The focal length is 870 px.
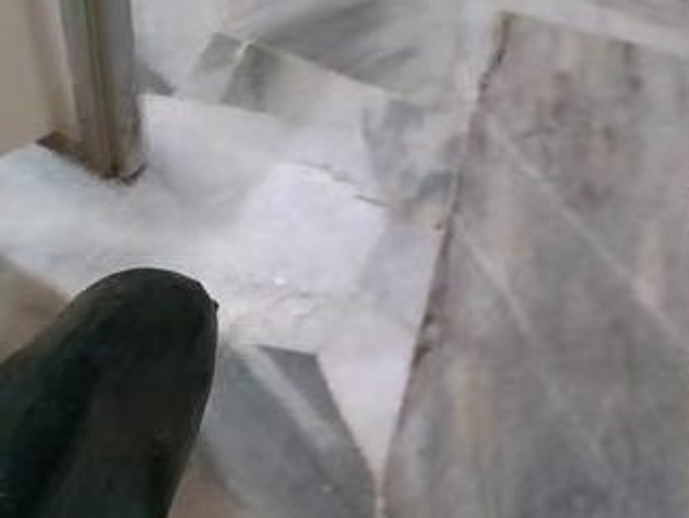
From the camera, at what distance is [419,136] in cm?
109.6

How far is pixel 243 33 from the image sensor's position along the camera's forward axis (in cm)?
116.0

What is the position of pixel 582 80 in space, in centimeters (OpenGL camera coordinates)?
(33.6, 25.0, -121.4)

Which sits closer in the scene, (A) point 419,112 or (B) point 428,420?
(B) point 428,420

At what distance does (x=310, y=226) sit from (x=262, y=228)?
2.09 inches

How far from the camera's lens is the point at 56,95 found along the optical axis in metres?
0.594

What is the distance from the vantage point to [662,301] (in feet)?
3.284

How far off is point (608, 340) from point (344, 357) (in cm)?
30.2

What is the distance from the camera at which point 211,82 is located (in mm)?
1095

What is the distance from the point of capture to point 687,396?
0.932 meters

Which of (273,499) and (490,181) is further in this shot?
(490,181)

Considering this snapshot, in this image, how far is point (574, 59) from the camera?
4.066 ft

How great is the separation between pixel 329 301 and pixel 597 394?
304mm

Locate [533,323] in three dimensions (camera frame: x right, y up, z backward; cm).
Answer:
(21.1, -7.2, -95.7)

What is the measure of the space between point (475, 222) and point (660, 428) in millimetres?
312

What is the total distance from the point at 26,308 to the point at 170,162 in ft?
0.772

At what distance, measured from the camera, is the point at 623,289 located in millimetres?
1005

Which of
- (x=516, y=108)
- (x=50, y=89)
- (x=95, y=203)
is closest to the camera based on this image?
(x=50, y=89)

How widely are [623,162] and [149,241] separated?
24.17 inches

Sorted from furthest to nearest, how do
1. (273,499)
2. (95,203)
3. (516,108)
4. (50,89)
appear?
(516,108) → (95,203) → (273,499) → (50,89)

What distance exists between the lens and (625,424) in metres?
0.902

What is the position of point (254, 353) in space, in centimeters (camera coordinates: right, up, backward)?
(-9.0, -9.7, -88.6)

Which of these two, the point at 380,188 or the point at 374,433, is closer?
the point at 374,433
